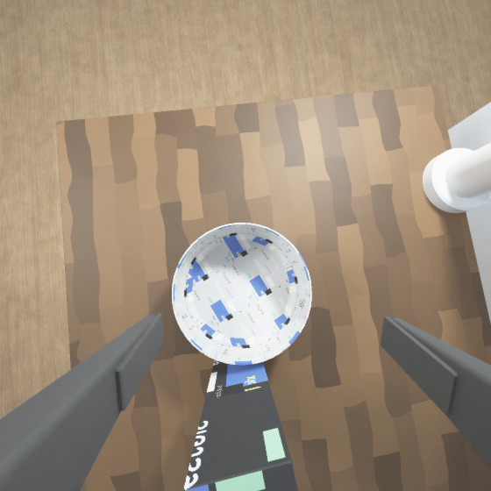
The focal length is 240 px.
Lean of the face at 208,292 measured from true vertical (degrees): 90
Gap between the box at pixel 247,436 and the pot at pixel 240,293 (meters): 0.008
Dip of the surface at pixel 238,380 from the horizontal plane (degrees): 90
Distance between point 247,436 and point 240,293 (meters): 0.171
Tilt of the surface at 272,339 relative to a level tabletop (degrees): 76
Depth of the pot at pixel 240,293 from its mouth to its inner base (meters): 0.056
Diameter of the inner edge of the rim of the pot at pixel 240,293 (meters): 0.150
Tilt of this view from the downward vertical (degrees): 6
